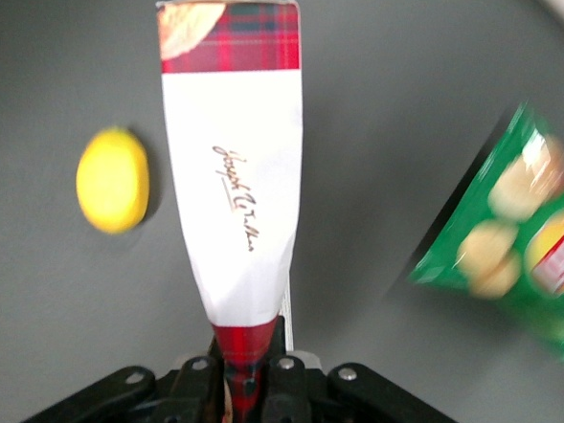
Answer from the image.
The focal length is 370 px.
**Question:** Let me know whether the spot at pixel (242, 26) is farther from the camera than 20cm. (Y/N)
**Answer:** N

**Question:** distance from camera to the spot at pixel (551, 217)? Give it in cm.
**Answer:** 29.6cm, roughly.

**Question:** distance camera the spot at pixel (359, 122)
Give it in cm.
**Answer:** Roughly 33.9cm.

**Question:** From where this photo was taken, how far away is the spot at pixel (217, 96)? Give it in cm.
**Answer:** 10.5cm from the camera.

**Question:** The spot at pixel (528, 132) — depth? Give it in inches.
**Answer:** Maybe 12.0in.

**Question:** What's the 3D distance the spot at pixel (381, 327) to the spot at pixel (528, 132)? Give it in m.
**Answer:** Somewhere around 0.214m.

